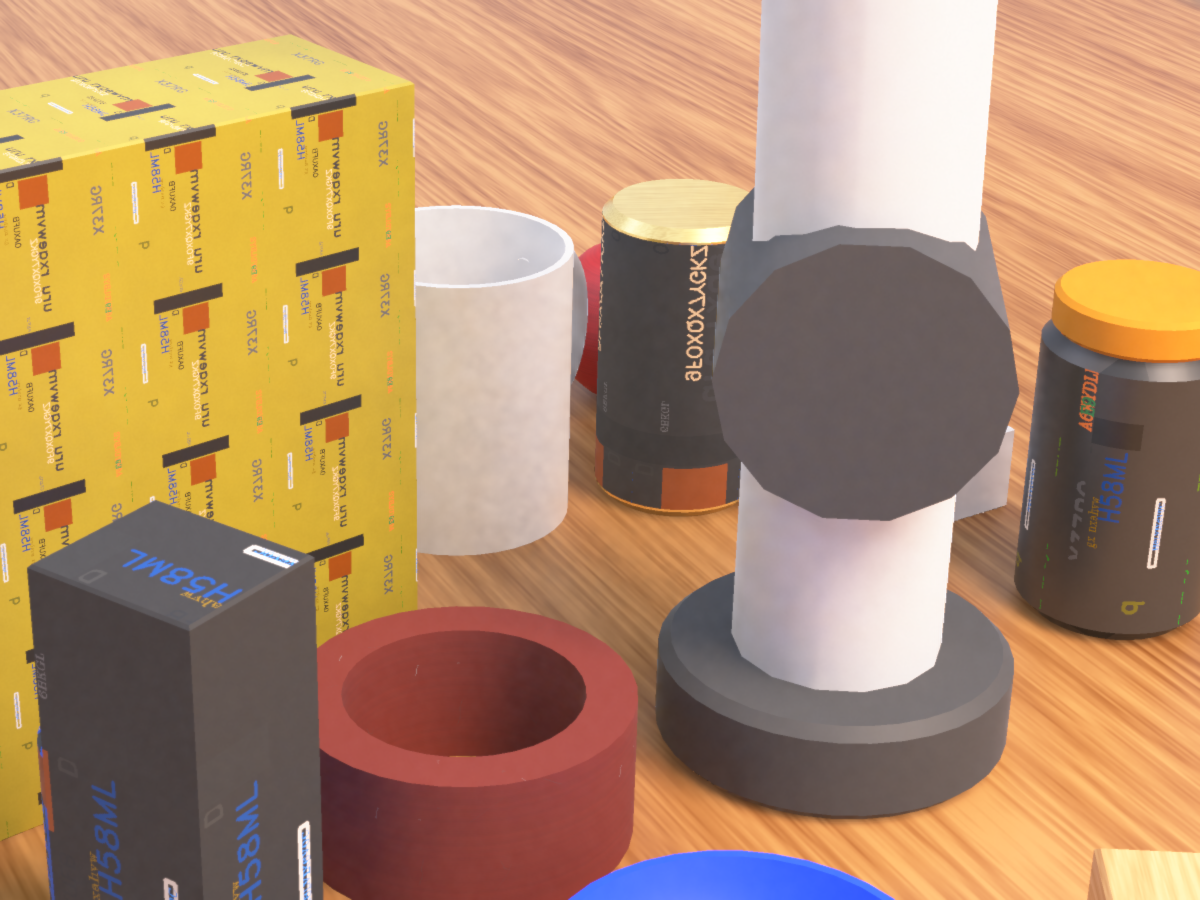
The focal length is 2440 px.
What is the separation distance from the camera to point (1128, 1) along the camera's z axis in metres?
1.720

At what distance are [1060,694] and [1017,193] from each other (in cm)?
53.8

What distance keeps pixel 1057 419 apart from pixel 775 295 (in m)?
0.193

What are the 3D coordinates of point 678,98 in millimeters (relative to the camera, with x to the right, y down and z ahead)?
(48, -214, 1484)

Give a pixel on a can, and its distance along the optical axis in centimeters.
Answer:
[663, 349], 94.2 centimeters

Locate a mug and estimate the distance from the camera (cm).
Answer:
[493, 376], 91.2 cm

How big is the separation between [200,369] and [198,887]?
246 mm

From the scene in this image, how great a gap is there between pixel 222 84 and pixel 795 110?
0.589 feet

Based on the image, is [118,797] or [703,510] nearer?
[118,797]

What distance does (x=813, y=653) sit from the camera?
2.575ft

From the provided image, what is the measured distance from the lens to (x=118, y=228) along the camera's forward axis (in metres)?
0.712

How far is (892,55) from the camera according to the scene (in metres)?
0.699

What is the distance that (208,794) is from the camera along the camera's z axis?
1.739 feet

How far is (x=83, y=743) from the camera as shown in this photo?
21.38 inches

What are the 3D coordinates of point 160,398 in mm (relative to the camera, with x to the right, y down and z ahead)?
(-134, -16, 743)

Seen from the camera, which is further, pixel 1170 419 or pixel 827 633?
pixel 1170 419

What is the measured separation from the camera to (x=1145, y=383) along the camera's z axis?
845 millimetres

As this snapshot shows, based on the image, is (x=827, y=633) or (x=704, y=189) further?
(x=704, y=189)

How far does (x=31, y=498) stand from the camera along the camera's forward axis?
72.4 cm
